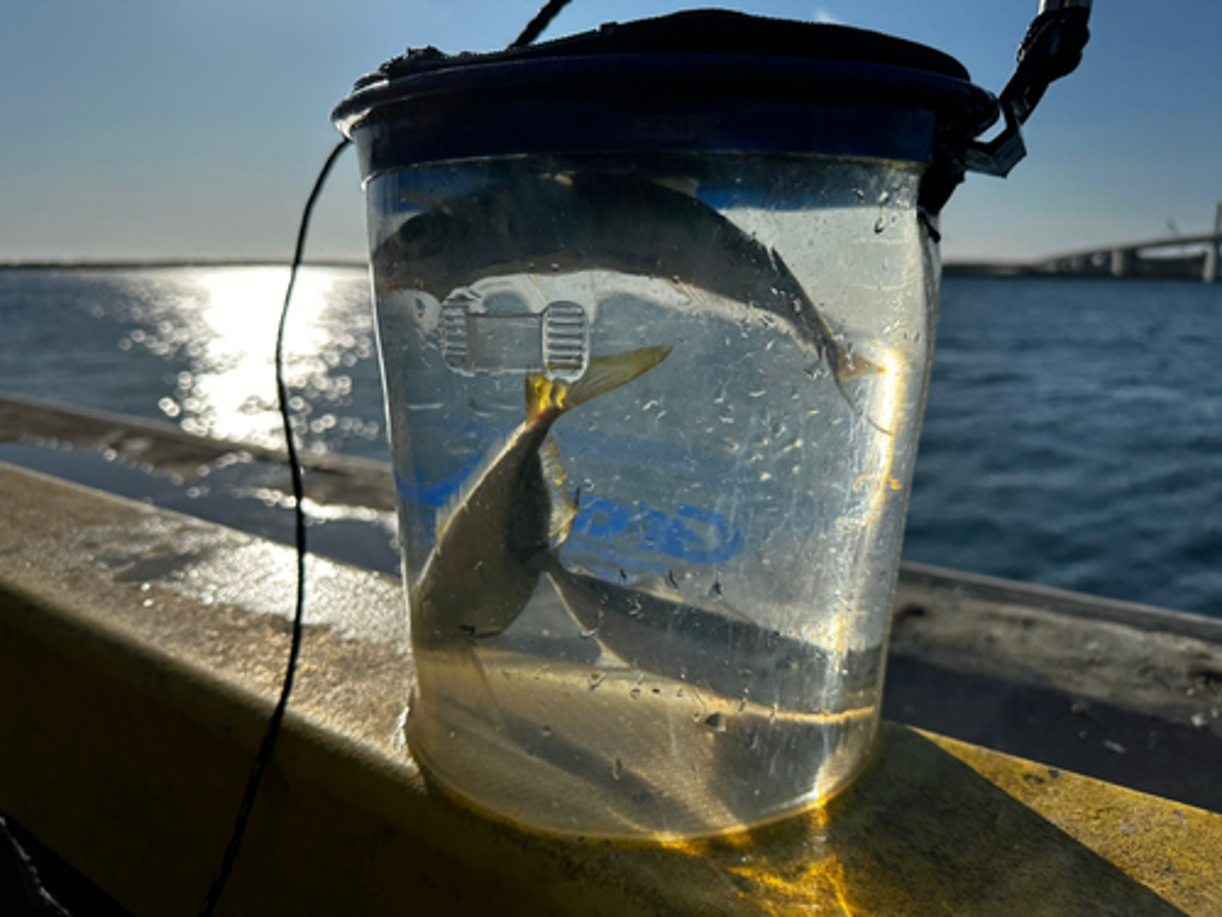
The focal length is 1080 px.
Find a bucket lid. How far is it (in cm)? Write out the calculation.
Pixel: (680, 94)
Endpoints: (333, 113), (988, 94)
Size in pixels = √((988 − 333)² + (113 − 94)²) = 655 px
Physical size ≈ 18.1 cm
Distance = focal length × physical size ÷ size in pixels = 1080 × 18.1 ÷ 655 = 29.8 cm
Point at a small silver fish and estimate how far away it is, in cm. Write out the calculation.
Pixel: (604, 243)
Endpoints: (404, 223), (883, 370)
Size in pixels = √((883 − 404)² + (370 − 223)²) = 501 px
Physical size ≈ 14.9 cm
Distance = focal length × physical size ÷ size in pixels = 1080 × 14.9 ÷ 501 = 32.1 cm
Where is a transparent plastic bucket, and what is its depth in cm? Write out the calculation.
Pixel: (651, 470)
Endpoints: (636, 832), (665, 152)
Size in pixels = √((665 − 636)² + (832 − 152)²) = 681 px
Physical size ≈ 21.6 cm
Distance = focal length × physical size ÷ size in pixels = 1080 × 21.6 ÷ 681 = 34.3 cm
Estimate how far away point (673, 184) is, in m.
0.310
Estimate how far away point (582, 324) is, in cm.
33.2
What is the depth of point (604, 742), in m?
0.349
